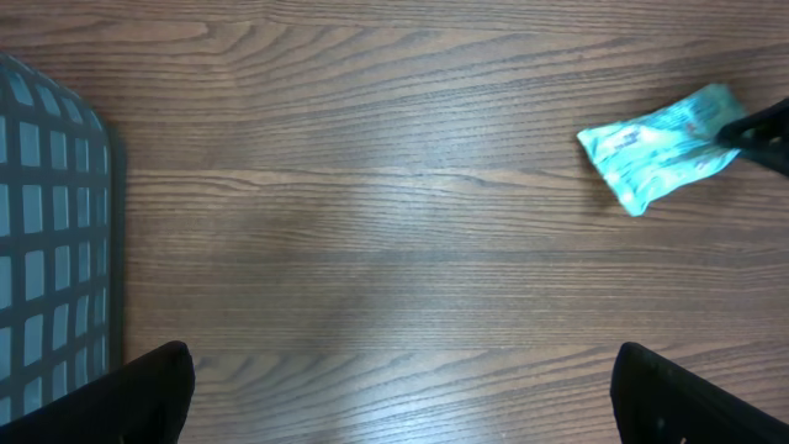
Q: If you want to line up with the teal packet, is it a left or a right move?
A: For the teal packet, it's right.
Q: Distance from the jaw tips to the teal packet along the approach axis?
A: It's 24.9 centimeters.
